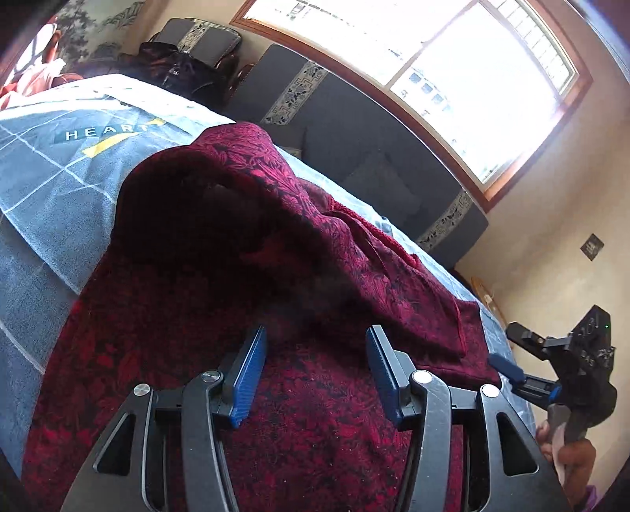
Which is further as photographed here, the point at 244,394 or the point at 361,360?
the point at 361,360

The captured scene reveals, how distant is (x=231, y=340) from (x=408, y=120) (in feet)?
4.517

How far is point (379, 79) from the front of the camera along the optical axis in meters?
1.073

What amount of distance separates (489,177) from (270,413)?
186.6cm

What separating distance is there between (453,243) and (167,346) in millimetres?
1465

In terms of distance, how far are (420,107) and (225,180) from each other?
1546mm

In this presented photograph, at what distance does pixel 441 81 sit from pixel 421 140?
0.498 metres

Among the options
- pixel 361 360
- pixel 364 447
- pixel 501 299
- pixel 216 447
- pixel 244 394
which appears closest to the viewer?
pixel 216 447

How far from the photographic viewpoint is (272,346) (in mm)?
119

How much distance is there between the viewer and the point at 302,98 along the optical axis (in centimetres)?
94.2

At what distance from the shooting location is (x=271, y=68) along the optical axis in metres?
0.861

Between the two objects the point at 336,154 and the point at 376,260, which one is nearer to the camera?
the point at 376,260

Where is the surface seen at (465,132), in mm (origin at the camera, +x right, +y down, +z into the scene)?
(969, -873, 1186)

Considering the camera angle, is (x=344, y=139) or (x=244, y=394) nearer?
(x=244, y=394)

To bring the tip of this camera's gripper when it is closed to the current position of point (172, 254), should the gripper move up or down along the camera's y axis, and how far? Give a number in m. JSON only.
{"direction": "up", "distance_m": 0.041}

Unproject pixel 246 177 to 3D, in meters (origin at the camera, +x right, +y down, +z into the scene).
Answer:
(-0.031, -0.039, 0.098)

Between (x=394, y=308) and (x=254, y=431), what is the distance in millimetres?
137

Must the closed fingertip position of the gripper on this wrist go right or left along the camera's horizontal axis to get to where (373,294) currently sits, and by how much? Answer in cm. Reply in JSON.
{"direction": "right", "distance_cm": 3.9}

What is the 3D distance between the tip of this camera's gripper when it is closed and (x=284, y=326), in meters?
0.018

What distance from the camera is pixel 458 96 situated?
1.054 meters

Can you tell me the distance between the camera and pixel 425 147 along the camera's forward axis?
1014 millimetres

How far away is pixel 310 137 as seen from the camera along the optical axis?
3.378ft

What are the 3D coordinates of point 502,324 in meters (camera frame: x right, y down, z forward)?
(1.193, 0.372, 1.192)

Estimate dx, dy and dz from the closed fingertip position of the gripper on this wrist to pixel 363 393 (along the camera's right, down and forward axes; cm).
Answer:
(2.9, 4.3, 0.2)

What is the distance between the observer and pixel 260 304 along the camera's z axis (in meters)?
0.132

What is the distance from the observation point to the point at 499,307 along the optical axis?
1.407 meters

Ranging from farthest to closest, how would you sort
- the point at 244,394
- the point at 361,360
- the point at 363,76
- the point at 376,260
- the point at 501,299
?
1. the point at 501,299
2. the point at 363,76
3. the point at 376,260
4. the point at 361,360
5. the point at 244,394
